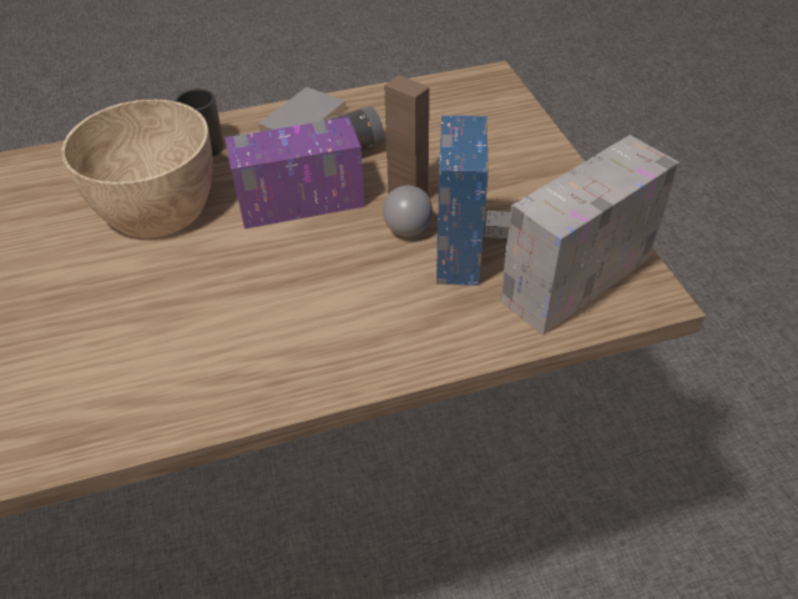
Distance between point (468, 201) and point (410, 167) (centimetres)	15.2 cm
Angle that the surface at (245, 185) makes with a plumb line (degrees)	0°
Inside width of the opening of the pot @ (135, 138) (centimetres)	15.2 cm
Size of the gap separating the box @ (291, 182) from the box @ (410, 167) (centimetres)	3.2 cm
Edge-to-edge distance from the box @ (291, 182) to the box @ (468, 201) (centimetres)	9.5 cm
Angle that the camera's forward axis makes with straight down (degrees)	43°
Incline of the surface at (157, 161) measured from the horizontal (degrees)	66°
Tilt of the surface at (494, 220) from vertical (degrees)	88°
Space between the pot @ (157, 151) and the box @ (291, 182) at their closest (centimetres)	1.8 cm
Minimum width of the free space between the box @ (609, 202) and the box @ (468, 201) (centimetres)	3.1 cm
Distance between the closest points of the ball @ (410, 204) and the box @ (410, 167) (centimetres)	0.9 cm
